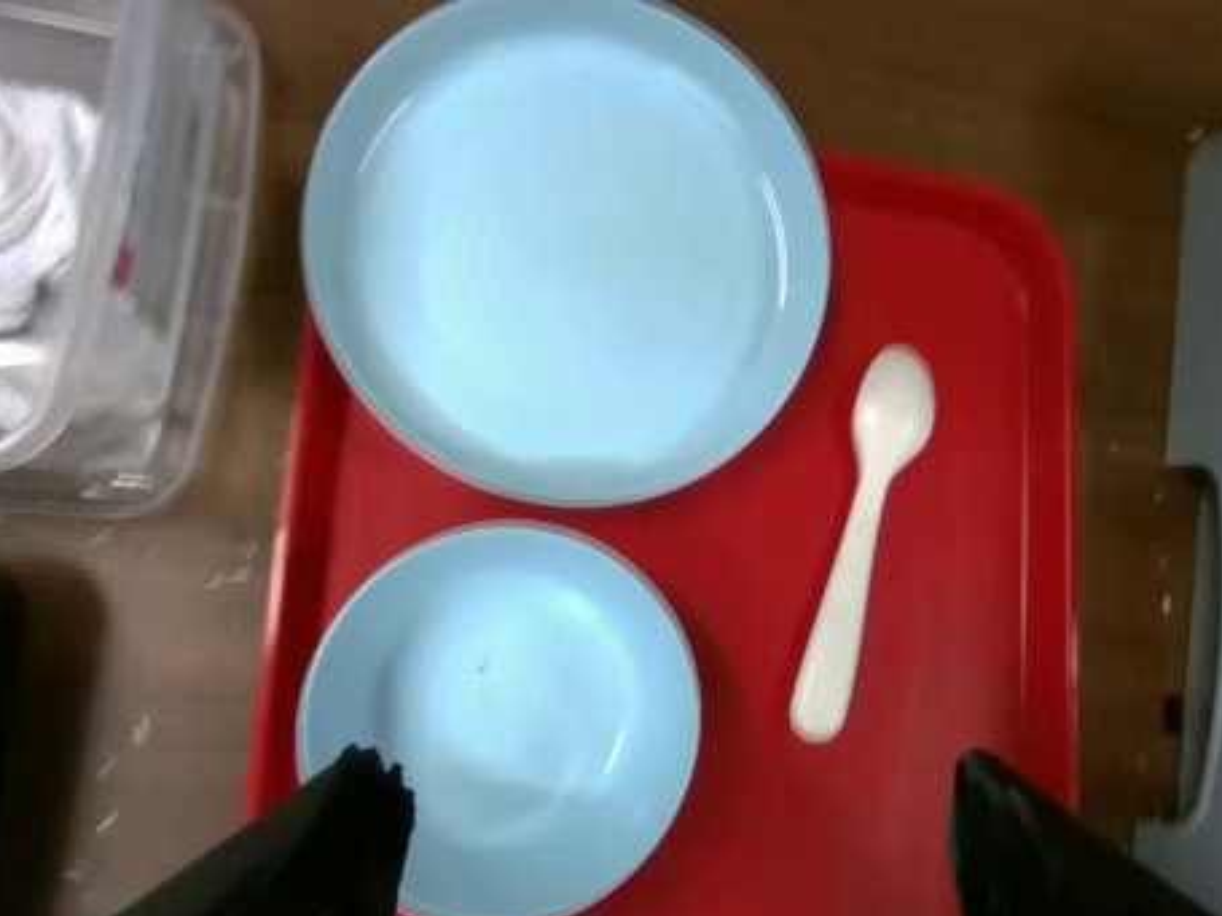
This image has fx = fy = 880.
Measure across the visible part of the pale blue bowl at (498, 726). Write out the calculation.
Actual size ~ 12.2 cm
Opposite edges: (390, 565), (624, 879)
Apparent size = sqrt((624 - 390)**2 + (879 - 565)**2) = 392 px
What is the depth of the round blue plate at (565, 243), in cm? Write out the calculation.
Actual size ~ 18.5 cm
Opposite edges: (304, 253), (828, 253)
Apparent size = 828 - 304 = 524 px
Depth = focal length * actual size / apparent size = 880 * 18.5 / 524 = 31.1 cm
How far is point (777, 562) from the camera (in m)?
0.336
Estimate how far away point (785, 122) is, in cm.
32.1
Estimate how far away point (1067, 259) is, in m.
0.386
